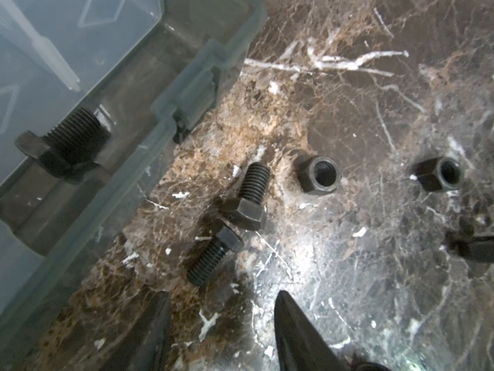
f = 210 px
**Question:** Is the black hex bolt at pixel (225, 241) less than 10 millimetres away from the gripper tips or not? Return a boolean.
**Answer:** false

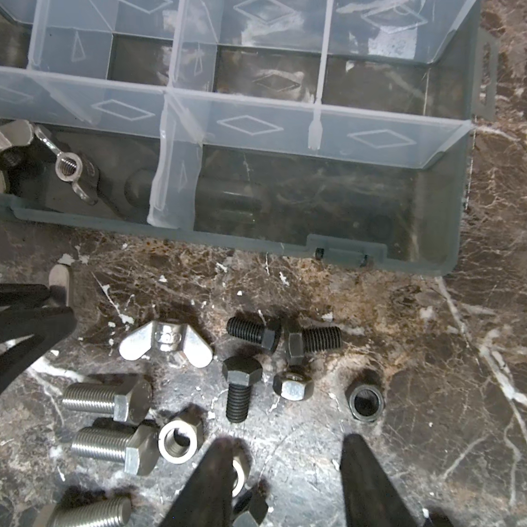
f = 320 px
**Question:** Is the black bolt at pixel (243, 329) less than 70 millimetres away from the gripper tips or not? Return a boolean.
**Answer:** false

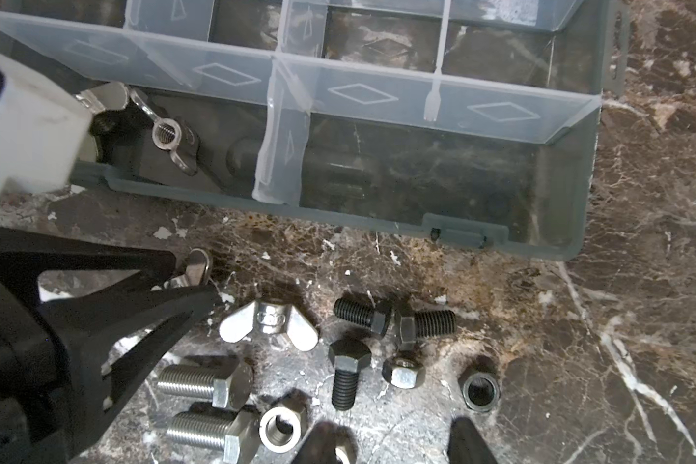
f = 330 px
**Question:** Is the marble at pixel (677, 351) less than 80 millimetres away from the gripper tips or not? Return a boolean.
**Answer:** false

